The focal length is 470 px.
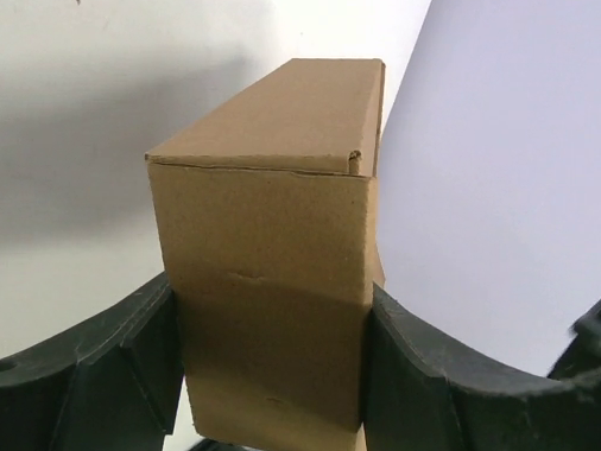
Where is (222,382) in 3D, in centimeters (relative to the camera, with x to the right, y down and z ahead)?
(-2.3, 4.5, 13.2)

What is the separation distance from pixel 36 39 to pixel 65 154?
46 millimetres

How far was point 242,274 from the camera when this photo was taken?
0.114 metres

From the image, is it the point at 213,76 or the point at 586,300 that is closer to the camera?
the point at 213,76

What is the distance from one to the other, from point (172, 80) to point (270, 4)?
0.326 feet

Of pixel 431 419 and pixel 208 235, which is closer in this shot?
pixel 431 419

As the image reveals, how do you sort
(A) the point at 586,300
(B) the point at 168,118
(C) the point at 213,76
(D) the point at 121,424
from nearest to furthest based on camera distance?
(D) the point at 121,424
(B) the point at 168,118
(C) the point at 213,76
(A) the point at 586,300

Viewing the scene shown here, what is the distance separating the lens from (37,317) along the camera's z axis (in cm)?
20.2

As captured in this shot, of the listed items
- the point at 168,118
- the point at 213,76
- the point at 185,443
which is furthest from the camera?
the point at 185,443

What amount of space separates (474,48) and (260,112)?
725 millimetres

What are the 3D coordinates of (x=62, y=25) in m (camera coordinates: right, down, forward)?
(-0.087, -0.073, 0.165)

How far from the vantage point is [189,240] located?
0.113 meters

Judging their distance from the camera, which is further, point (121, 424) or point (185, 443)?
point (185, 443)

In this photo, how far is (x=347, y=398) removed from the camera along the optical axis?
12.5 centimetres

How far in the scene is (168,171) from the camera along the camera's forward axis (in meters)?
0.106

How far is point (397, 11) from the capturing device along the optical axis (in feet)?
1.856

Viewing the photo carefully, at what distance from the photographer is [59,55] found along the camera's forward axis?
0.552 feet

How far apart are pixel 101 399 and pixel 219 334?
4.8 centimetres

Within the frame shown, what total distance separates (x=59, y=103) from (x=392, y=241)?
644 millimetres

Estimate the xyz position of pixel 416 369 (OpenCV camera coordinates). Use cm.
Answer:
(1.9, 2.3, 7.5)

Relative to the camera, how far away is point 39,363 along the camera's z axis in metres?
0.073

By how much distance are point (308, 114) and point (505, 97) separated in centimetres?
70.2

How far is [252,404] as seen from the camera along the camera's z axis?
134 mm
